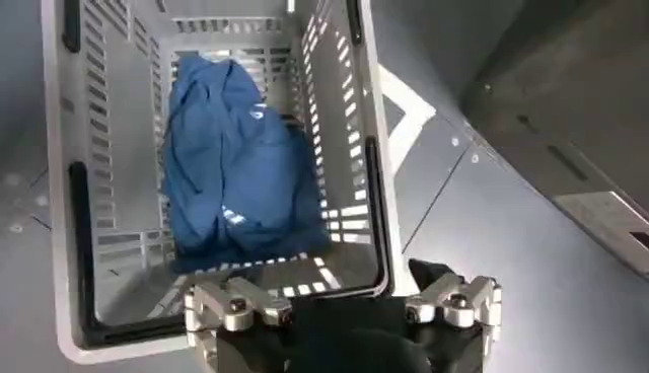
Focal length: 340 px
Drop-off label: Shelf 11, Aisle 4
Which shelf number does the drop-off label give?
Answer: Shelf 11
How far is the blue cloth @ (238, 162) located from the point at (409, 22)? [inches]
Answer: 16.4
Identify whichever of the point at (374, 246) and the point at (409, 22) lies farther from the camera.
Answer: point at (409, 22)
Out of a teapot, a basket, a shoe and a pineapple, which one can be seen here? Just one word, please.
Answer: Basket
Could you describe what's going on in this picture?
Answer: A camera looks down past a metal and black gripper at a plastic basket with slatted sides. A crumpled blue cloth lies inside it. The basket rests on a grey surface, with a metallic object off to the right.
depth of the point at (195, 265)
[inches]
Answer: 18.3
What's the camera depth reading for the blue cloth @ (238, 162)? [inches]
Answer: 19.1
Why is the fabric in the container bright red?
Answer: It isn't red; the fabric is blue.
